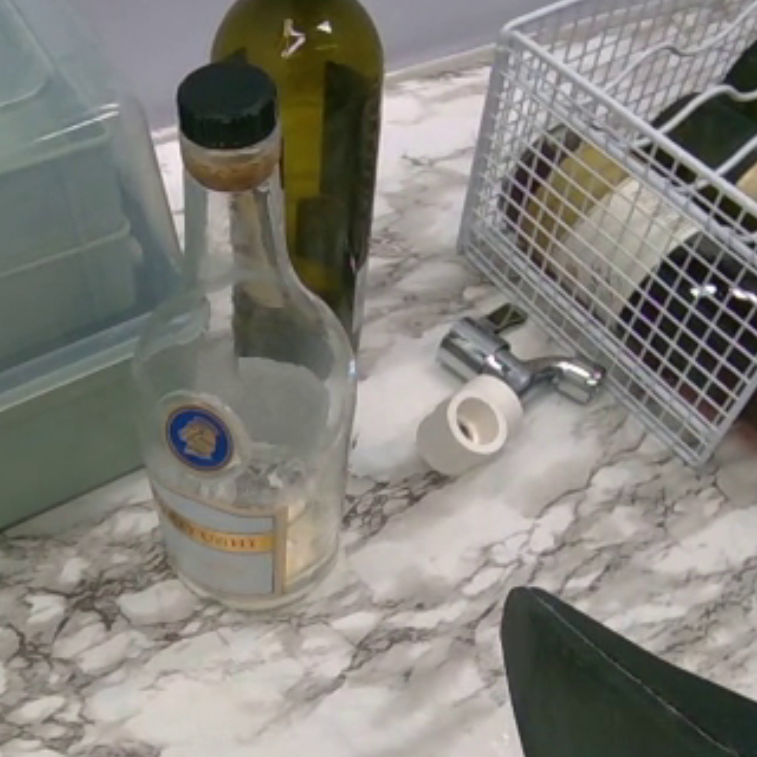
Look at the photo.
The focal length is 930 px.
[request] To tow the blue-gold medallion toward the nearer side edge of the picture, do you pull it left?
[reply] Yes.
[request] If a hand at the photo's centre reaches for the blue-gold medallion, does it go left or right?
[reply] Left.
